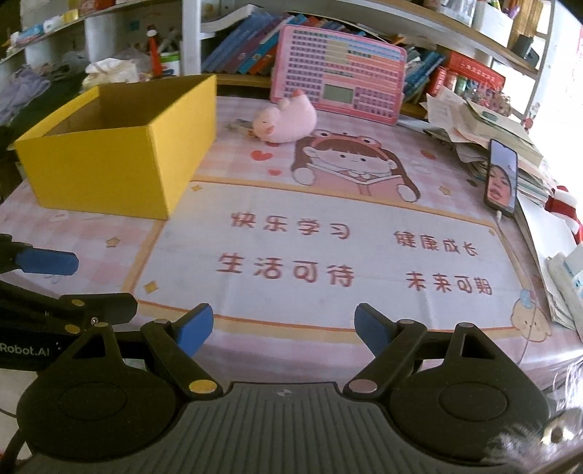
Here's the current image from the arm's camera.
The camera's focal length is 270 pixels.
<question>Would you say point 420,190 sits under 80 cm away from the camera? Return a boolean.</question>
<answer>true</answer>
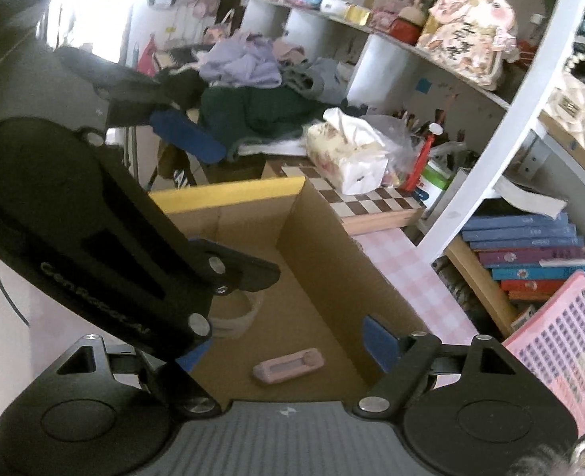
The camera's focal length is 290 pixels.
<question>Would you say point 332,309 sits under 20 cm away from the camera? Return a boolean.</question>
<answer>false</answer>
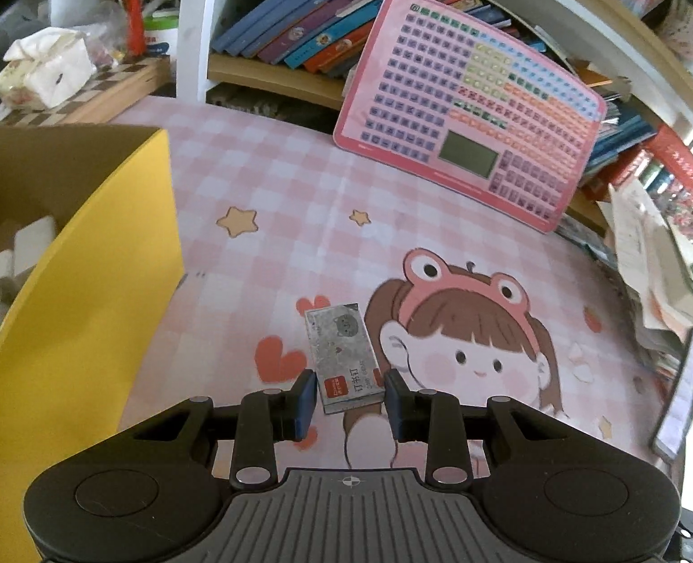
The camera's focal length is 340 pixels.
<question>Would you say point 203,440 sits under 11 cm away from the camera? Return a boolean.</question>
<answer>true</answer>
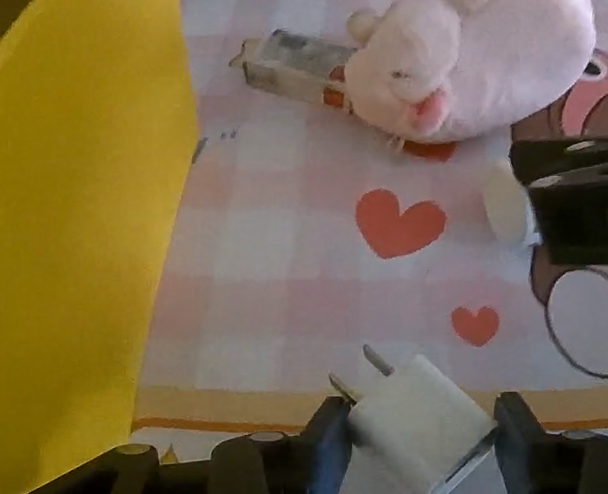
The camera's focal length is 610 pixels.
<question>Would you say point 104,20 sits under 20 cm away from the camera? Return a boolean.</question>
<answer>true</answer>
